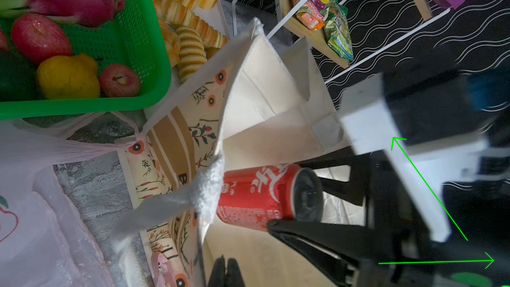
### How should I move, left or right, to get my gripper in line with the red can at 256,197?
right

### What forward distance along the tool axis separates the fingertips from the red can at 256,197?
~9.2 cm

